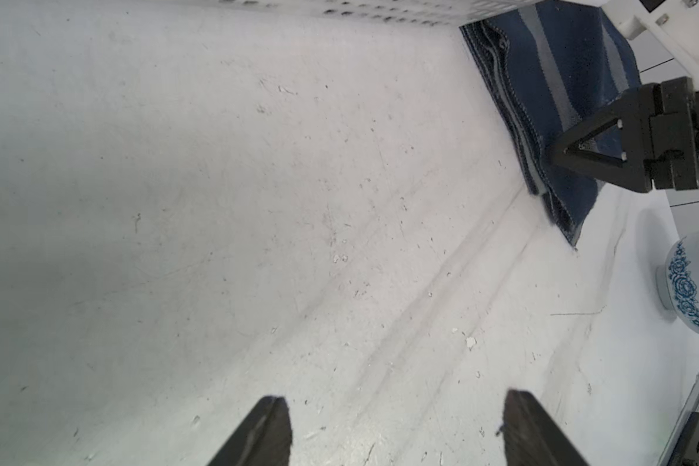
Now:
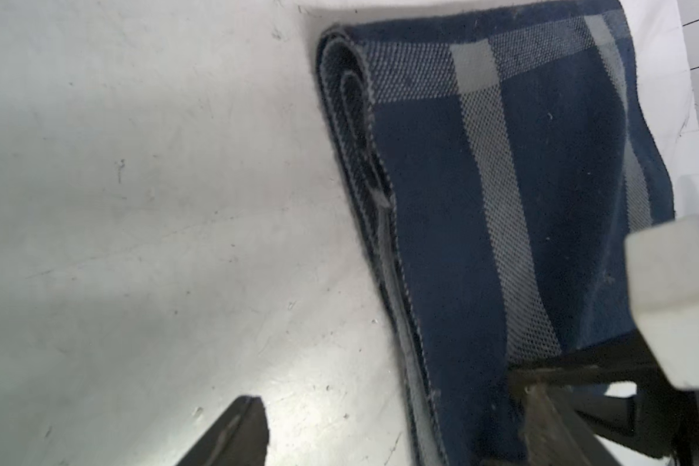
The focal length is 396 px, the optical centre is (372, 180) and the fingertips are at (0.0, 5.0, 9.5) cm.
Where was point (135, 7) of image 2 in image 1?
[150, 97]
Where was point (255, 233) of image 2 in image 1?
[242, 270]
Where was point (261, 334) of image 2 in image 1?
[248, 355]
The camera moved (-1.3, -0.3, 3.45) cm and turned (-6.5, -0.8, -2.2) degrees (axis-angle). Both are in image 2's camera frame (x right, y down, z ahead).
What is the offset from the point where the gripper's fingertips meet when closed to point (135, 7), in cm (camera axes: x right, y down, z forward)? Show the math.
Match in image 1: (150, 97)
Lens distortion: small, but non-square pixels can throw off triangulation
Depth ≈ 12.1 cm
Right of the camera ≈ -7.3 cm
Down from the camera ≈ -5.0 cm
Offset = (right, down, depth) - fingertips = (-7.3, -5.0, 12.1) - (0.0, 5.0, 9.5) = (-7.3, -10.0, 2.6) cm
Between the fingers? no
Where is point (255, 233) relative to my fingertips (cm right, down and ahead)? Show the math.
Match in image 1: (242, 270)
Lens distortion: small, but non-square pixels can throw off triangulation
Depth ≈ 13.9 cm
Right of the camera = (x - centre x) × depth / focal length = (255 - 372) × 13.9 / 396 = -4.1 cm
Down from the camera = (y - centre y) × depth / focal length = (233 - 180) × 13.9 / 396 = 1.9 cm
Offset = (right, down, depth) - fingertips = (-4.1, 1.9, 13.9) - (0.0, 5.0, 9.5) = (-4.1, -3.1, 4.4) cm
Between the fingers? no
